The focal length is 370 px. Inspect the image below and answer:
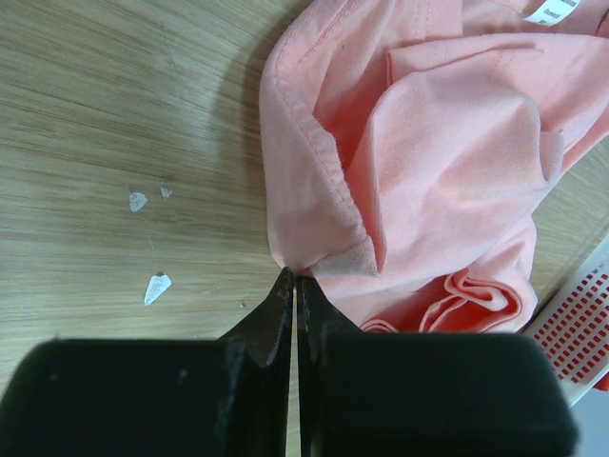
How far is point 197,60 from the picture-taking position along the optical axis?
0.364 feet

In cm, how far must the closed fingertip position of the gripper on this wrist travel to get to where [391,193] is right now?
7.1

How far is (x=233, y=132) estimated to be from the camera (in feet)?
0.428

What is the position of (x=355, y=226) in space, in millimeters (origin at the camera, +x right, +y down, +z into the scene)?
(19, -2, 142)

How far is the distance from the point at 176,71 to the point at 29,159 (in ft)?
0.156

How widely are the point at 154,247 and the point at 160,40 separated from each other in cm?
7.1

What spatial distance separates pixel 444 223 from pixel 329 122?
0.096 metres

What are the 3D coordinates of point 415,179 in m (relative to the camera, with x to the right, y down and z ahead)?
(0.056, -0.026, 0.190)

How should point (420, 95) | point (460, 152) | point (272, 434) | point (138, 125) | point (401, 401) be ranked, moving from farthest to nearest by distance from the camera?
point (460, 152)
point (420, 95)
point (138, 125)
point (272, 434)
point (401, 401)

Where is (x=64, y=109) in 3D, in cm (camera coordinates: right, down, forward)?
(-6.5, -3.2, 10.0)

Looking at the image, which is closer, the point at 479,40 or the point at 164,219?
the point at 164,219

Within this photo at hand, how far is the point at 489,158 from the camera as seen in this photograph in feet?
0.670

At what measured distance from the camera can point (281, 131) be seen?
0.132m

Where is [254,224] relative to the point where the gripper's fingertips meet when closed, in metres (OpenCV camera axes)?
(-0.018, -0.021, 0.010)

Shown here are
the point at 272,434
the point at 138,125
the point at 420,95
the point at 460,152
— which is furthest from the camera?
the point at 460,152

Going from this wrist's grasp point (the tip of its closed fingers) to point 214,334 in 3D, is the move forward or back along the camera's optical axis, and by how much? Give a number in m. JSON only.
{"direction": "forward", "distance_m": 0.036}

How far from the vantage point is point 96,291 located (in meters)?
0.136

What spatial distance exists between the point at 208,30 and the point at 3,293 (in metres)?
0.104

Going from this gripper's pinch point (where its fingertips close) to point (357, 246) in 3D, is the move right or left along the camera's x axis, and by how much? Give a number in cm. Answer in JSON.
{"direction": "right", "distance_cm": 2.3}

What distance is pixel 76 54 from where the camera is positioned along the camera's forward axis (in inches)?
3.72

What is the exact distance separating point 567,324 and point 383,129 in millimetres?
523

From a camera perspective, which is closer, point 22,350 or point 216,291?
point 22,350

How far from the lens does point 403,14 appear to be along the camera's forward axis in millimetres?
149

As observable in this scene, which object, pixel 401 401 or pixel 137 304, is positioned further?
pixel 137 304

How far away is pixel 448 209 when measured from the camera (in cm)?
21.0

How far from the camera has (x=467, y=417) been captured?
3.0cm

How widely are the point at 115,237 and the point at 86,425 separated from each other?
111 mm
